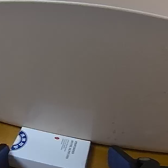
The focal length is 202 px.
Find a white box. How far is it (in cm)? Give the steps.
Position in the image: (51, 155)
Edge pixels: (11, 146), (86, 162)
Size in the image = √((86 − 11)² + (162 − 146)²) = 77 px
True size ≈ 5.8 cm
Depth = focal length × true size ÷ size in the image = 202 × 5.8 ÷ 77 = 15.2 cm
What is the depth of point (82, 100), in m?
0.129
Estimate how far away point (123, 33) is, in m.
0.090
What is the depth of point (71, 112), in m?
0.139
